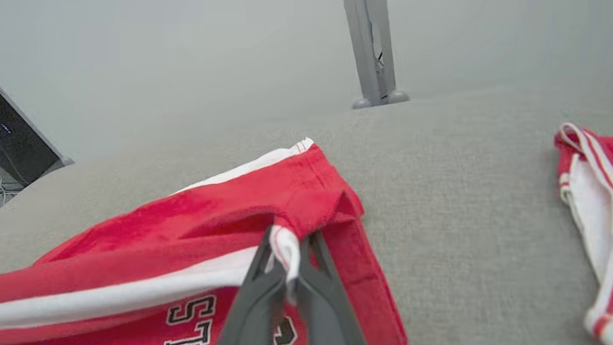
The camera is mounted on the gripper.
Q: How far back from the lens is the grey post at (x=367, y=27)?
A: 61.5 centimetres
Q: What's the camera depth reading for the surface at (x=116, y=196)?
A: 38.5 centimetres
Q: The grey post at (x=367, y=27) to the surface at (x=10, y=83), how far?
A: 99.1 centimetres
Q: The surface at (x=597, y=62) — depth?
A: 56.5 centimetres
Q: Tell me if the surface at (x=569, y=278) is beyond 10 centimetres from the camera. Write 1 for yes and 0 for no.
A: 1
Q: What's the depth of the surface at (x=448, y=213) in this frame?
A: 22.4 centimetres
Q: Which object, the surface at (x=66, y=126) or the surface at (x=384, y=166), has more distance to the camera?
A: the surface at (x=66, y=126)
